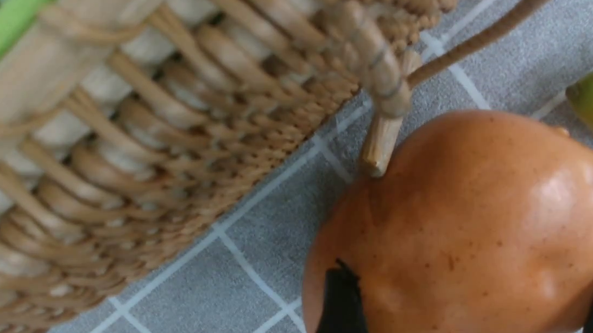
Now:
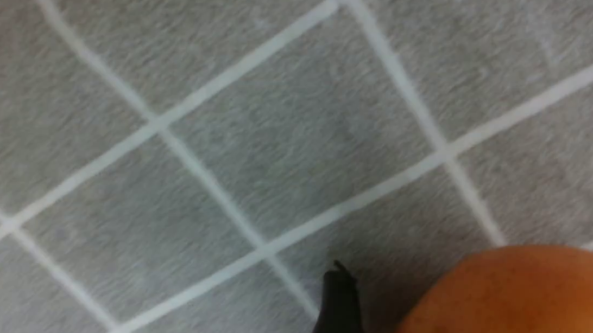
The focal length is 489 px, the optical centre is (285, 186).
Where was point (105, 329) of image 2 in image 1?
out of view
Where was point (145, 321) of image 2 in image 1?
out of view
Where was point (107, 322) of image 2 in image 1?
out of view
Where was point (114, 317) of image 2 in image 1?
out of view
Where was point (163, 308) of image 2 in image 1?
out of view
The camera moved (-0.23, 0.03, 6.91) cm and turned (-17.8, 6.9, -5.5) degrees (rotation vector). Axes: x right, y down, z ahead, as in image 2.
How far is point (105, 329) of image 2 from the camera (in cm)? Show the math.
In image 1: out of view, so can't triangulate
Estimated depth ≈ 12.8 cm
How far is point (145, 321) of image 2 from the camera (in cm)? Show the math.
In image 1: out of view, so can't triangulate
Estimated depth ≈ 12.7 cm
